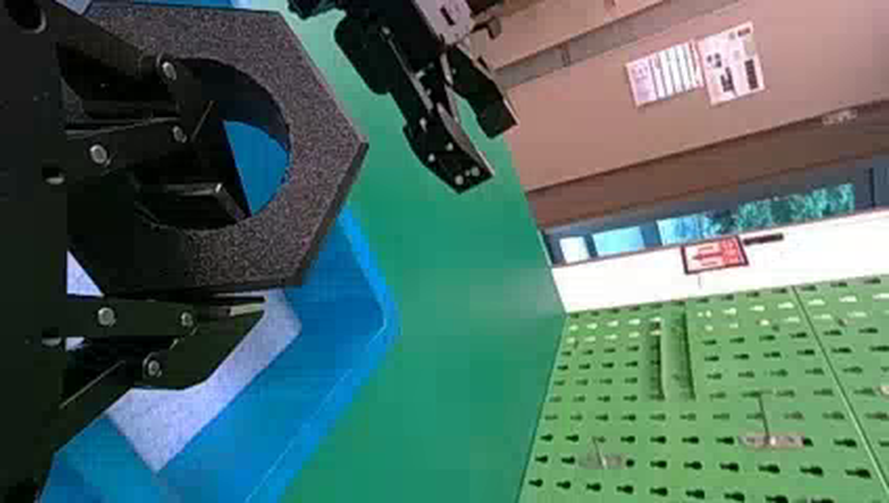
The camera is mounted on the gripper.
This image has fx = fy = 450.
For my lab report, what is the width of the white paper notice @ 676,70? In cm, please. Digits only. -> 20
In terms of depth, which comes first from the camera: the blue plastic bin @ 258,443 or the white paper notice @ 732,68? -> blue plastic bin
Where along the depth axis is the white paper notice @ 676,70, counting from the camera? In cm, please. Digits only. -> 208
